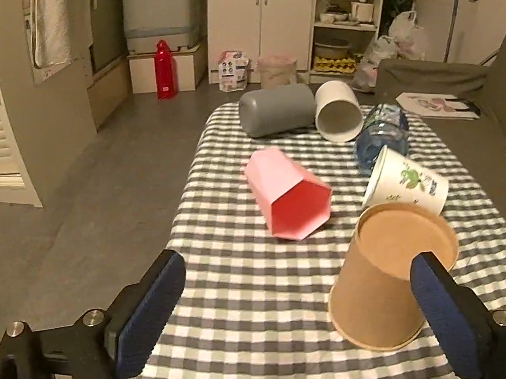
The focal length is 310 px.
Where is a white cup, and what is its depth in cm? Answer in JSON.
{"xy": [337, 117], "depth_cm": 48.1}
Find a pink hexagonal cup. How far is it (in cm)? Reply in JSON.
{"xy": [293, 201], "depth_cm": 27.7}
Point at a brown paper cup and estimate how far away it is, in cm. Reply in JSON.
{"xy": [374, 309], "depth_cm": 18.6}
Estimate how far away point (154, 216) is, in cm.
100.3
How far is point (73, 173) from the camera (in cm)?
114.2
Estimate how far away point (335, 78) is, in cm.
217.4
